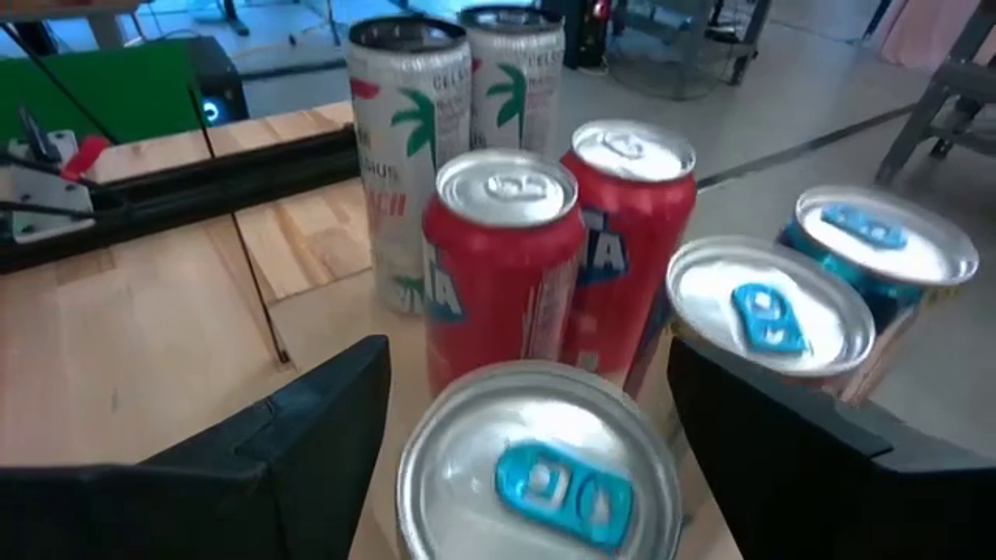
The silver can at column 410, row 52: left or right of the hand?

left

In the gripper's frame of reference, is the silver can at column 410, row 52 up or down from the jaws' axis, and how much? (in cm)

up 6.9 centimeters

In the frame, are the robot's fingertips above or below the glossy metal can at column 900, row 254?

below

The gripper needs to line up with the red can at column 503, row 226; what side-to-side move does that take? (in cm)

left 0.8 centimeters

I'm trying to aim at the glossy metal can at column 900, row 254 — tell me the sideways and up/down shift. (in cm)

right 11.3 centimeters and up 0.8 centimeters

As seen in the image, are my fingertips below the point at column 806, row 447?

no

